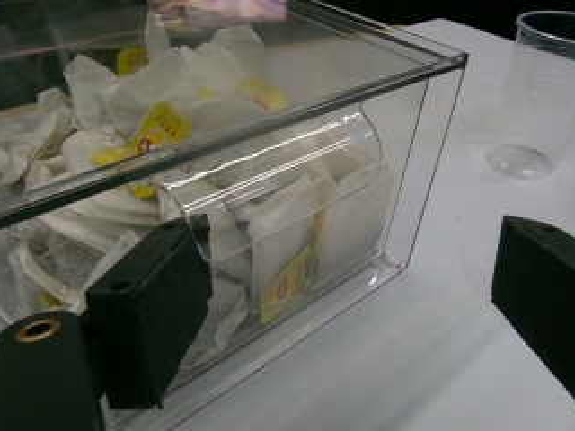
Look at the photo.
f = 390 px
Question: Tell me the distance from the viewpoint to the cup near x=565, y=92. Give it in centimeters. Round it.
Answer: Roughly 22 cm.

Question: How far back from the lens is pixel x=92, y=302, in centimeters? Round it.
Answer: Roughly 7 cm.

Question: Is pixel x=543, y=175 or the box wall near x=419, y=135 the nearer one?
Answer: The box wall near x=419, y=135.

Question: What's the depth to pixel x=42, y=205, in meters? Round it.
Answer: Roughly 0.07 m.

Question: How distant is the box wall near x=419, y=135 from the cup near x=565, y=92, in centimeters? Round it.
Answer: Roughly 14 cm.

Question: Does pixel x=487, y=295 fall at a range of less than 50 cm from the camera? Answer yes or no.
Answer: Yes.

